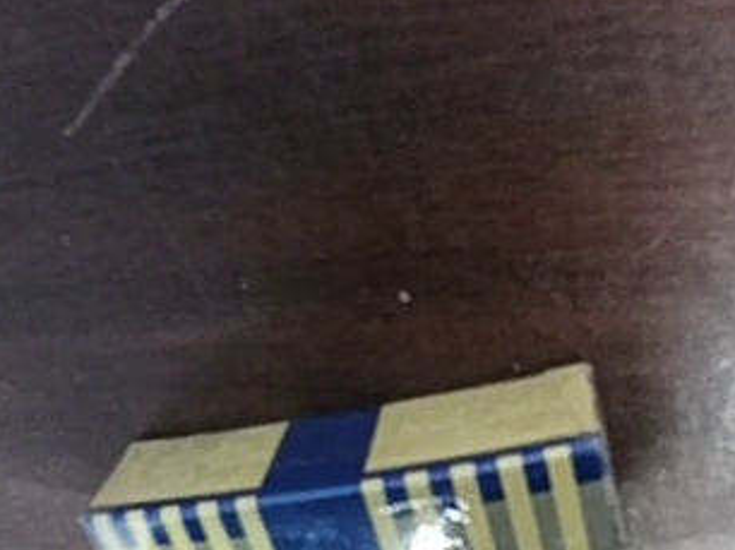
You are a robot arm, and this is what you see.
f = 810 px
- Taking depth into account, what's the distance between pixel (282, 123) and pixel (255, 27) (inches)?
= 0.5
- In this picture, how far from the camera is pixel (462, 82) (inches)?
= 3.5
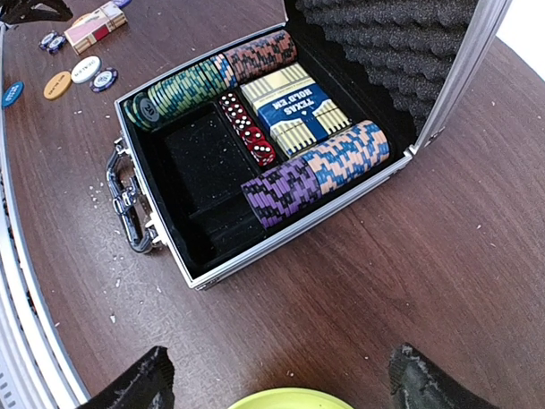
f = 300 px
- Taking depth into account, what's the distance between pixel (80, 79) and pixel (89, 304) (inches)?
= 11.4
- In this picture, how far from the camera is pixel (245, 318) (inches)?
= 9.0
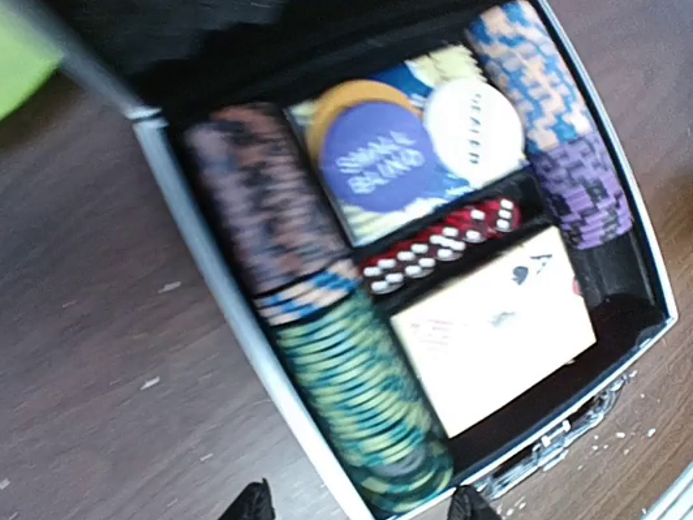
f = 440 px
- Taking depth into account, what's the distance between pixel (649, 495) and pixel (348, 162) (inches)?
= 12.3
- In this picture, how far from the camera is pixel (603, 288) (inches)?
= 8.6
